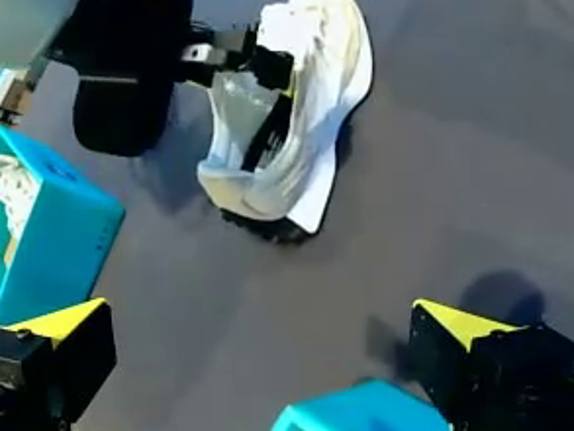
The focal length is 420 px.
What is the distance between the camera and point (277,81)? Reply in plain English.
=> Maybe 31.7 cm.
I'd like to know which is nearer the camera: point (51,173) or point (526,298). Reply in plain English.
=> Point (526,298) is nearer the lens.
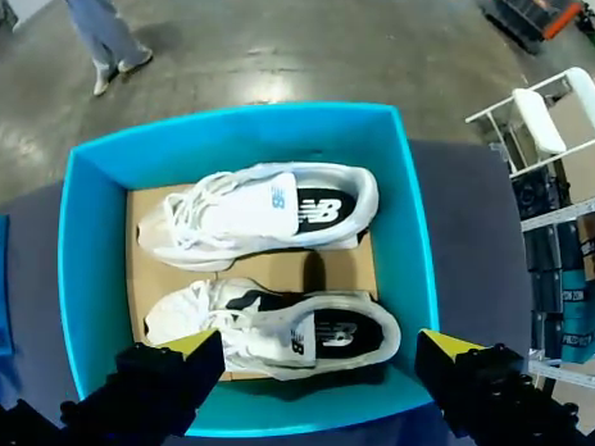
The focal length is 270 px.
What is the distance between the camera and point (346,80)? Reply in plain English.
=> Maybe 137.1 cm.
I'd like to know which is nearer the camera: point (378,210) or point (360,24). Reply in plain English.
=> Point (378,210) is nearer the lens.
